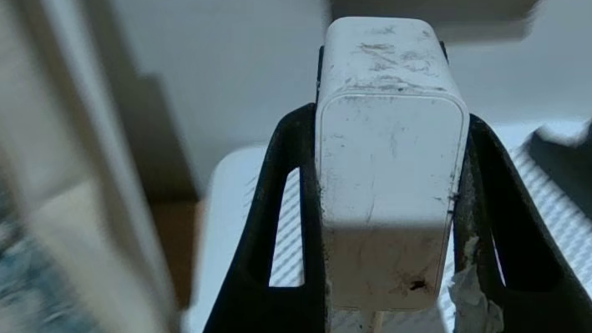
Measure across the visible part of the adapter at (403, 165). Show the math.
Real size ≈ 3.0 cm
Edges: (315, 162), (461, 167)
Size in pixels = √((461 − 315)² + (167 − 162)²) = 146 px
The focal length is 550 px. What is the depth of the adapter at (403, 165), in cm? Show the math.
Depth = focal length × real size ÷ size in pixels = 550 × 3.0 ÷ 146 = 11.3 cm
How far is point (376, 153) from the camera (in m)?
0.109
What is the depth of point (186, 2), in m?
0.227
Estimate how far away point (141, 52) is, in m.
0.241
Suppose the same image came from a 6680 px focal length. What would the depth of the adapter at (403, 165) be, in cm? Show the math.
Depth = focal length × real size ÷ size in pixels = 6680 × 3.0 ÷ 146 = 137.3 cm
